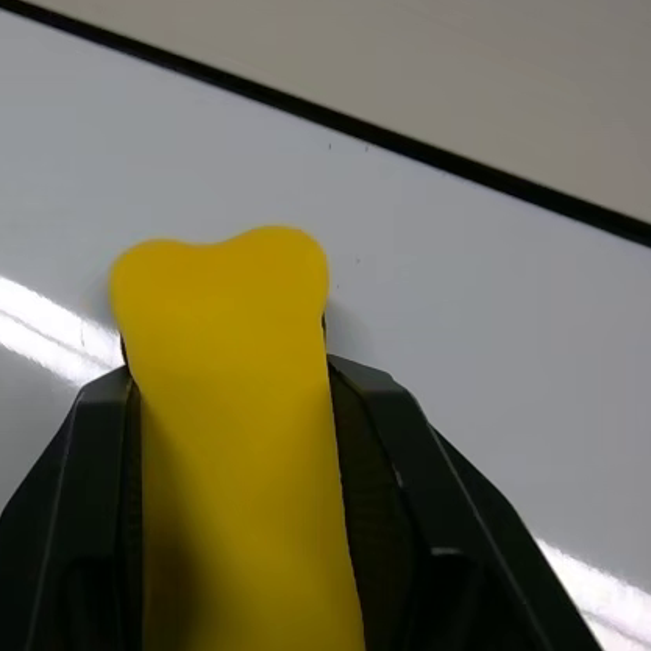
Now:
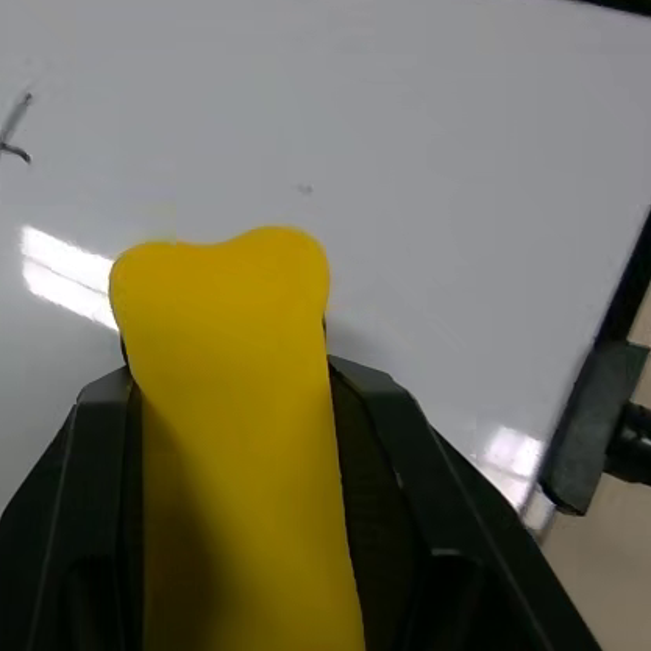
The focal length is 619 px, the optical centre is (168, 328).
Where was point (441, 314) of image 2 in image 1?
hidden
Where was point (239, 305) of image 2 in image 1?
moved
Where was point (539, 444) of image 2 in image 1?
out of view
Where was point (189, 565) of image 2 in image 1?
moved
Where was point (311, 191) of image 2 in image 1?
hidden
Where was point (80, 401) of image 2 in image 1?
on the gripper
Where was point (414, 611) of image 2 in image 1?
on the gripper
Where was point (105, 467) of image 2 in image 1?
on the gripper
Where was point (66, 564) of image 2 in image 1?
on the gripper
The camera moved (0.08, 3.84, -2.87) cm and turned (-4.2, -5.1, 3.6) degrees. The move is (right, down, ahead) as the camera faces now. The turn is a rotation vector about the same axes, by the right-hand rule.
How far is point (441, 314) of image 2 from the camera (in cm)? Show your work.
Same point in image 1: hidden, so can't triangulate
Depth by eye ≈ 12.6 cm
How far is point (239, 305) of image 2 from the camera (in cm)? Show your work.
Same point in image 1: it moved, so can't triangulate
Depth by eye ≈ 9.5 cm
